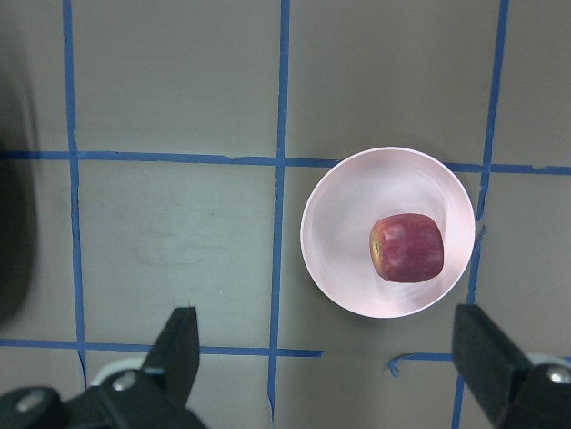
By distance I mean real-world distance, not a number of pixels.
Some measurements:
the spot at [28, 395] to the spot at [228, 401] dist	48.7 cm
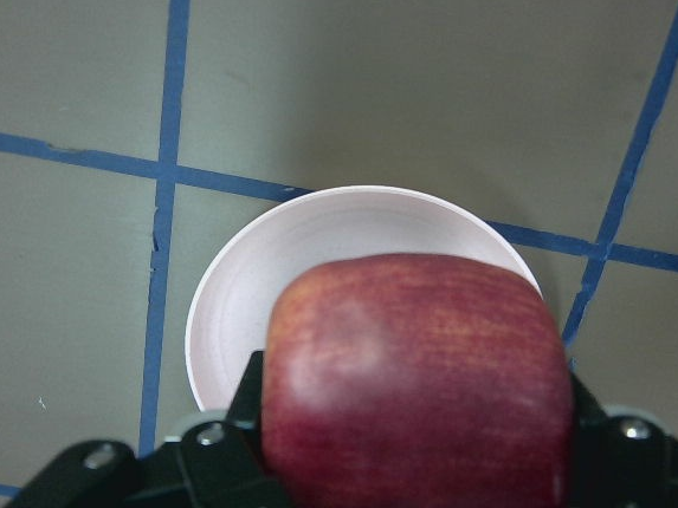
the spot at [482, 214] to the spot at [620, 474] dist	21.8 cm
